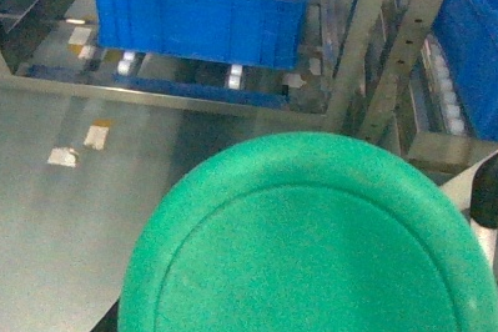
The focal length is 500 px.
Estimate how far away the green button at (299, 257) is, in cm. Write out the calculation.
True size ≈ 4.6 cm
Edge pixels: (131, 257), (484, 257)
Size in the image = 484 - 131 = 353 px
Depth = focal length × true size / size in the image = 500 × 4.6 / 353 = 6.5 cm
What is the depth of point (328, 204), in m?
0.066
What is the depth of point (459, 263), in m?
0.063
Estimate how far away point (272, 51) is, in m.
1.024
